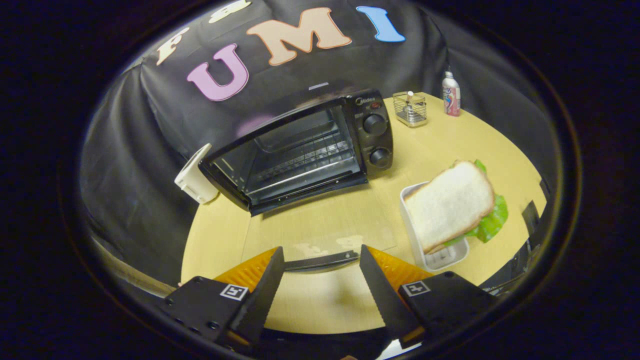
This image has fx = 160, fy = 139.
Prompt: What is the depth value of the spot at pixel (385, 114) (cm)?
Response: ~21.8 centimeters.

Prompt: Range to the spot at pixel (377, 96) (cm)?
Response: ~19.4 centimeters.

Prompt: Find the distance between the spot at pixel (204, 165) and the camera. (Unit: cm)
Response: ~23.9 centimeters.

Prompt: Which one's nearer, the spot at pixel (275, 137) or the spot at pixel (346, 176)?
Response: The spot at pixel (346, 176).

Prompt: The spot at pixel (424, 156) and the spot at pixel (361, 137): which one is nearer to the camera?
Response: The spot at pixel (361, 137).

